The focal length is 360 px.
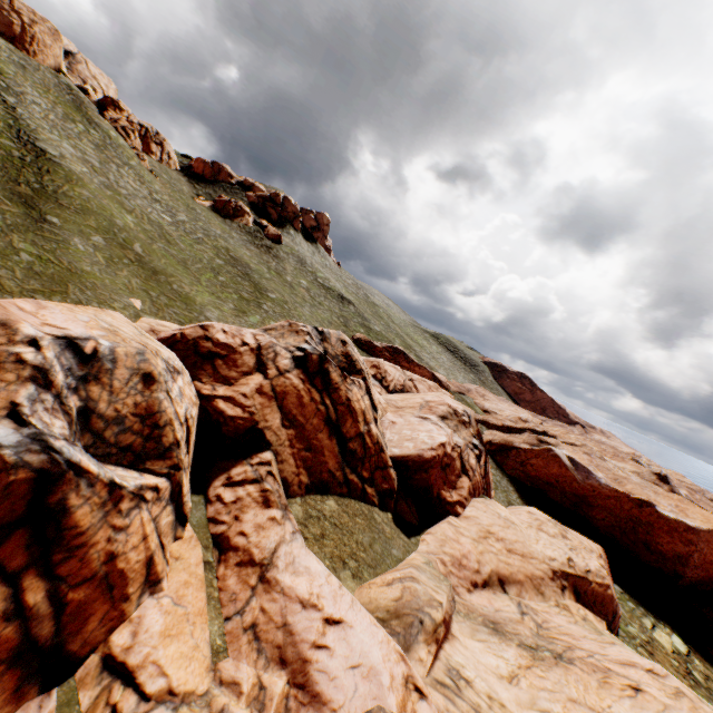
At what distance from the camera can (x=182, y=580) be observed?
1239cm

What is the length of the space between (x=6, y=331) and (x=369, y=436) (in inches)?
735

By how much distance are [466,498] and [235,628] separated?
19414mm

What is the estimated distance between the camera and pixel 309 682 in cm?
1119

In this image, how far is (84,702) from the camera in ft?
29.7

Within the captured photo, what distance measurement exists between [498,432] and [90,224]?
51.3 meters

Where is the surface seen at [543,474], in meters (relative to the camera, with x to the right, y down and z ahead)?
(21.64, 13.63, 41.34)

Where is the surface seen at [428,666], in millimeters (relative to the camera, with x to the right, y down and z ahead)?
(2701, 11661, 13398)

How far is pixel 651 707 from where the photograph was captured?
14438mm

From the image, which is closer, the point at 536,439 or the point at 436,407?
the point at 436,407

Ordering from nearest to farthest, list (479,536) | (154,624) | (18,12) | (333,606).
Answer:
(154,624), (333,606), (479,536), (18,12)

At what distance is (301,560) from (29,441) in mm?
11074

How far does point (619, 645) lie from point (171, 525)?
76.2 feet

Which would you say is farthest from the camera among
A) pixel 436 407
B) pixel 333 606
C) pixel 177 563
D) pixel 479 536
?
pixel 436 407

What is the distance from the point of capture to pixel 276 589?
13.5 meters

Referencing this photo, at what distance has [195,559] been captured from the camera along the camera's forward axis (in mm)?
13477

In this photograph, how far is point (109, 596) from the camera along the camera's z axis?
9.93 meters

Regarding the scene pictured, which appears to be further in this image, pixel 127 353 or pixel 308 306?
pixel 308 306

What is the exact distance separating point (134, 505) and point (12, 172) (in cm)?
2998

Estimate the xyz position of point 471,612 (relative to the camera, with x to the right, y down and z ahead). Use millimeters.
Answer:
(6166, 13671, 19062)

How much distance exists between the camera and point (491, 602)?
2003 centimetres

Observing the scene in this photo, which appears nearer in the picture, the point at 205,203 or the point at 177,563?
the point at 177,563

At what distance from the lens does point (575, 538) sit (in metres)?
30.3
